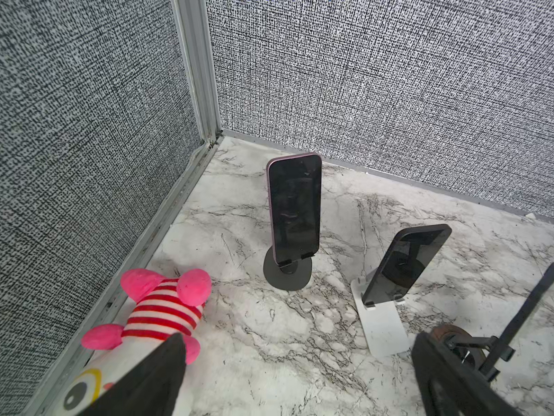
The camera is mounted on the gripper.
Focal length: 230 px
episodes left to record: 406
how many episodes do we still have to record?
406 episodes
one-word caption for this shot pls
Workspace
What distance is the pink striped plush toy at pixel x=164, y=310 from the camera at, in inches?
11.1 inches
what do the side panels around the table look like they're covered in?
grey woven fabric
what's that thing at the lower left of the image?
a striped plush toy
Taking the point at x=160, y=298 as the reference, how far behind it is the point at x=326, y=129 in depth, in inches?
10.0 inches
